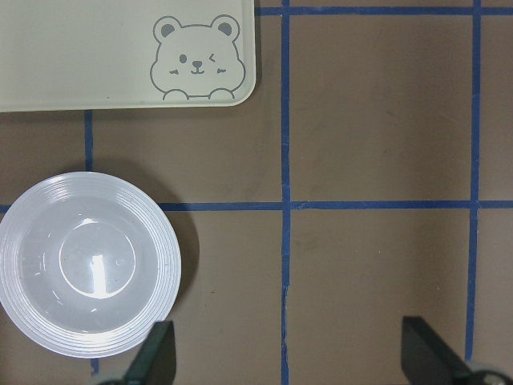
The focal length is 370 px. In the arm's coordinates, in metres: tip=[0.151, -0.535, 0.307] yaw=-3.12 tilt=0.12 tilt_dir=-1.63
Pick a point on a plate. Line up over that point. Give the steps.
Plate: at (90, 252)
Going straight down, the gripper lands at: (266, 240)
Error right in the picture: about -0.222 m
Error up in the picture: about -0.008 m
Picture right, in the arm's axes = (cos(yaw), sin(yaw)) = (cos(-3.12), sin(-3.12)) = (-1.000, -0.022)
Picture up, in the arm's axes = (-sin(yaw), cos(yaw)) = (0.022, -1.000)
Move = error right * picture right + error up * picture up = -0.222 * (-1.000, -0.022) + (-0.008) * (0.022, -1.000) = (0.222, 0.013) m
Goal = tip + move = (0.151, -0.535) + (0.222, 0.013) = (0.373, -0.522) m
Length of the move = sqrt(0.222^2 + 0.013^2) = 0.222 m
Already lined up (within 0.02 m)? 0.222 >= 0.02, so no
